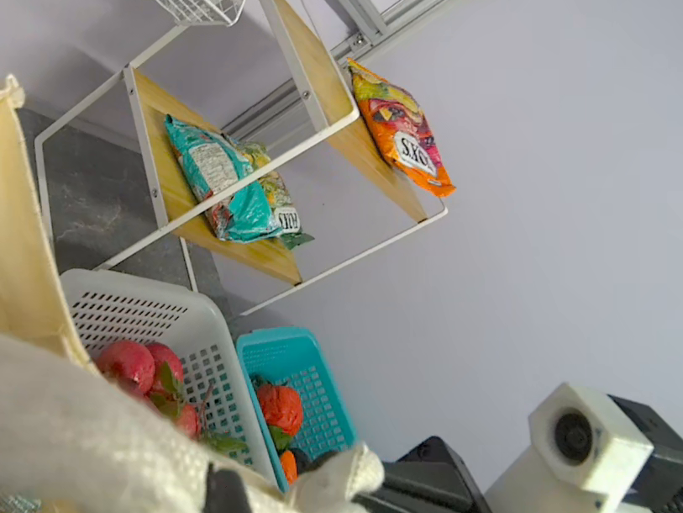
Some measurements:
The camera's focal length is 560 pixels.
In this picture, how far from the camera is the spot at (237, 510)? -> Roughly 8.0 cm
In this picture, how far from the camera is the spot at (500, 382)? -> Roughly 86.2 cm
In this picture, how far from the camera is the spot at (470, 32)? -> Roughly 90.6 cm
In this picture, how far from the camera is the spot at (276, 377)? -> Roughly 87.8 cm
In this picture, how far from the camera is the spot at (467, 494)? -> Roughly 30.3 cm
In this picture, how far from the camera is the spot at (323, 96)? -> Roughly 50.7 cm
